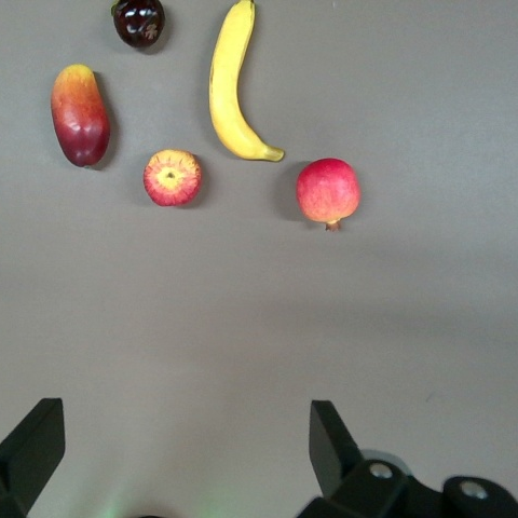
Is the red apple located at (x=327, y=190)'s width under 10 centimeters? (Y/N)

Y

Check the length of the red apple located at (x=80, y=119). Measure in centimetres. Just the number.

11.8

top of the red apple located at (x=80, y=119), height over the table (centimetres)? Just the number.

5.4

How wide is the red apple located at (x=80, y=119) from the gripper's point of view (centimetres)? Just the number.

6.5

